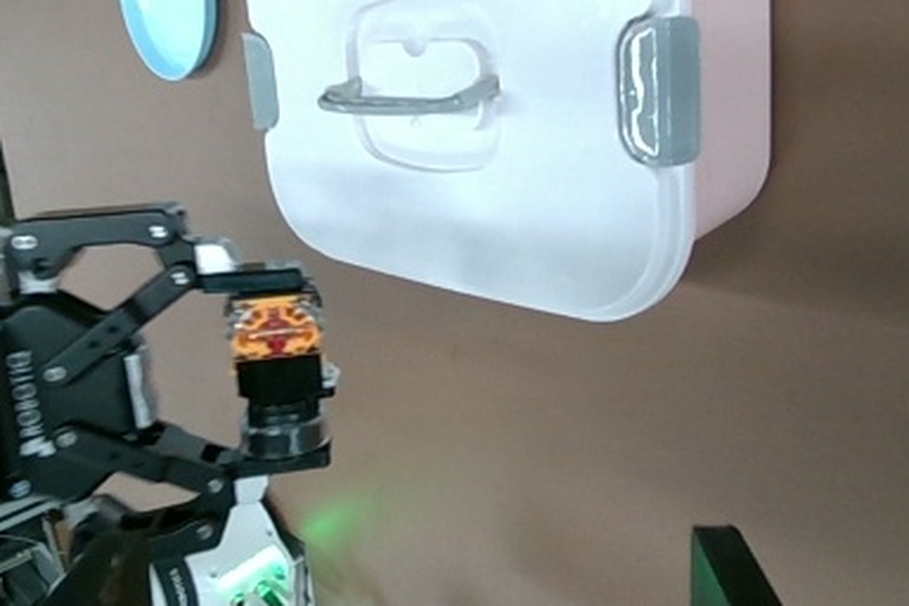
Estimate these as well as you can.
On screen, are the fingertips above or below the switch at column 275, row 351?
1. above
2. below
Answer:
2
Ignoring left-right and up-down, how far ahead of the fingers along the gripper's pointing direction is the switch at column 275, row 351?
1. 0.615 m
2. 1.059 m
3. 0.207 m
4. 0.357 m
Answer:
3
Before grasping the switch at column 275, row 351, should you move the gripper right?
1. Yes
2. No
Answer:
2
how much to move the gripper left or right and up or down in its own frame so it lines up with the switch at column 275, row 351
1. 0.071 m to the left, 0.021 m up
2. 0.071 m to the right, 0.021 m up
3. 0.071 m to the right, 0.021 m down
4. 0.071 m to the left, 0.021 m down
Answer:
4
